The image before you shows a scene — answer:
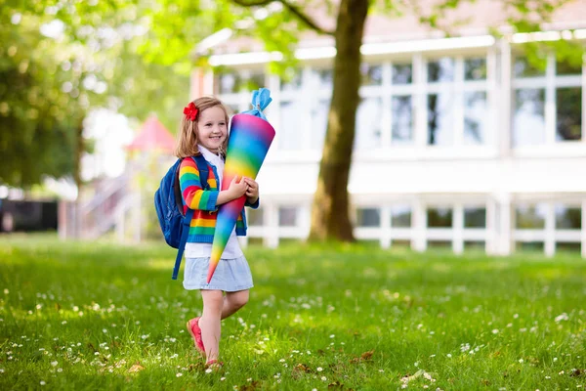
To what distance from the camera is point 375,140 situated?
22.5 meters

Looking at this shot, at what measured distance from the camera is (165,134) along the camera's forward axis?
24266 millimetres

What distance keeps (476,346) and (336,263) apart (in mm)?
6227

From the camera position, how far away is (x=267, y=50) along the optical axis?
16.7m

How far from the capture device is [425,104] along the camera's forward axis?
21812 mm

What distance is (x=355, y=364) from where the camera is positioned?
430 cm

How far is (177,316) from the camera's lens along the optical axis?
5.73 m

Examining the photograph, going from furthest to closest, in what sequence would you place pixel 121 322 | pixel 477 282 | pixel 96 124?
pixel 96 124 > pixel 477 282 > pixel 121 322

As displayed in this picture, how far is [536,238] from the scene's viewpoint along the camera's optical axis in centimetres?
2086

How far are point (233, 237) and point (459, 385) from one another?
148 cm

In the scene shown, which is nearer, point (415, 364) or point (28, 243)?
point (415, 364)

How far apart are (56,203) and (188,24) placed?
2075 cm

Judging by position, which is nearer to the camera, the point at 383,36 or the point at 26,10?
the point at 26,10

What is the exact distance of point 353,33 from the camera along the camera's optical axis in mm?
14023

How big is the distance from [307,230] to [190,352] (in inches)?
742

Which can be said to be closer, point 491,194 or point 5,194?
point 491,194

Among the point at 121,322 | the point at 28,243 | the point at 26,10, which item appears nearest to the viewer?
the point at 121,322

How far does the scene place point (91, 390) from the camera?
3.52 metres

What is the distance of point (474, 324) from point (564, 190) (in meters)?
15.5

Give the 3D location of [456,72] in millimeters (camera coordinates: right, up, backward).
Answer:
(4676, 3503, -21531)

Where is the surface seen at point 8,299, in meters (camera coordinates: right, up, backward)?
(-2.43, -0.89, -6.43)

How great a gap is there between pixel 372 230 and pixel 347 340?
17.7 metres

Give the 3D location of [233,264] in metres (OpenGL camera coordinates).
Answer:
(-0.33, -0.39, -4.26)
